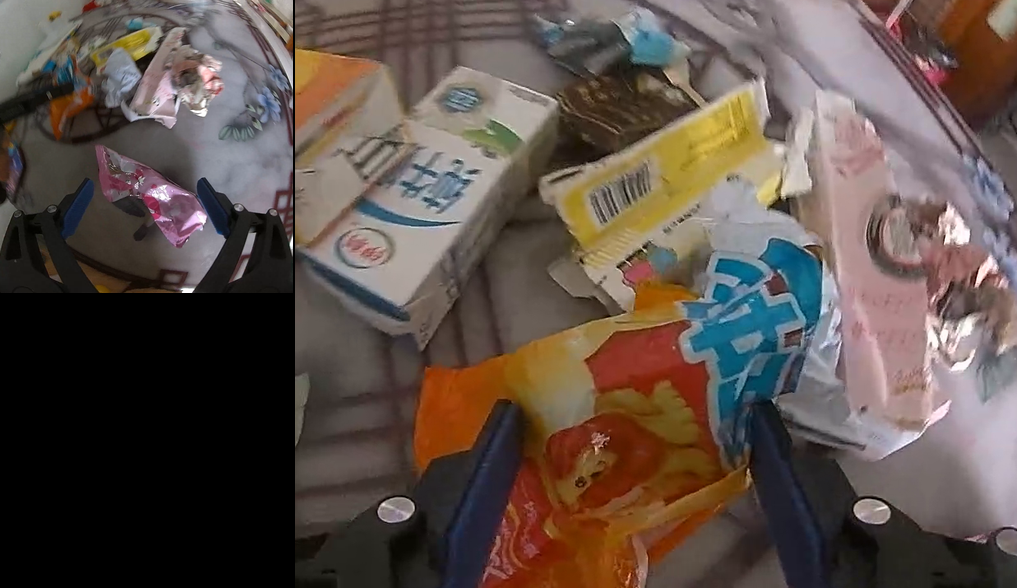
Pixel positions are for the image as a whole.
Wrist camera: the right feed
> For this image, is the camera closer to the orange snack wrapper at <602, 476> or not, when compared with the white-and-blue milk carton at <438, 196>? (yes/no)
Yes.
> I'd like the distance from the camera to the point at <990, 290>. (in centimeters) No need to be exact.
20 cm.
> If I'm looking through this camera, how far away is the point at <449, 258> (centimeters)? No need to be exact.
16 cm.
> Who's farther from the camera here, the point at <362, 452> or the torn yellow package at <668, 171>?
The torn yellow package at <668, 171>.
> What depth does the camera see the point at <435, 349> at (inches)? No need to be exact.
7 in.
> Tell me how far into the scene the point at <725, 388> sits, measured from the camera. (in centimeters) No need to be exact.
10 cm.
